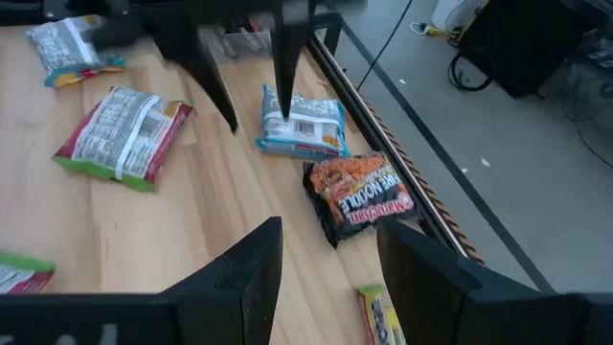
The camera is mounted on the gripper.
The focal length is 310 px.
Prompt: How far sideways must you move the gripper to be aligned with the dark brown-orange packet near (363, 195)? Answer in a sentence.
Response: Seen from the wrist camera, the dark brown-orange packet near (363, 195) is offset from the fingertips by 6 cm right.

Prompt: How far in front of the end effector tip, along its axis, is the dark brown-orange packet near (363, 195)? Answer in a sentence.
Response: Depth-wise, along the approach, the dark brown-orange packet near (363, 195) lies in front of the fingers by 27 cm.

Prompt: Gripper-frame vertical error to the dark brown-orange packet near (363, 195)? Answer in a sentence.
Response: In the end effector's frame, the vertical correction needed to align with the dark brown-orange packet near (363, 195) is 11 cm down.

